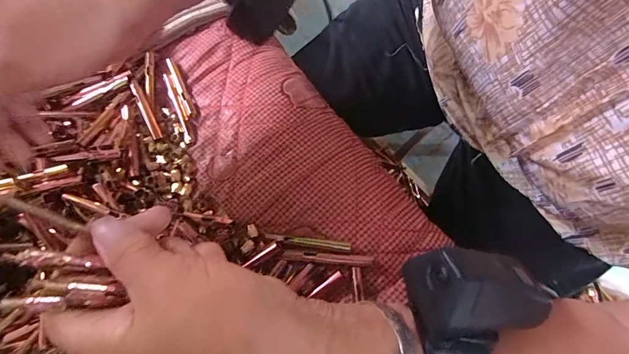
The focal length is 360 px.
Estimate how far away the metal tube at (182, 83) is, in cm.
29.4
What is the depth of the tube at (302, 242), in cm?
23.9
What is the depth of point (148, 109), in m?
0.28
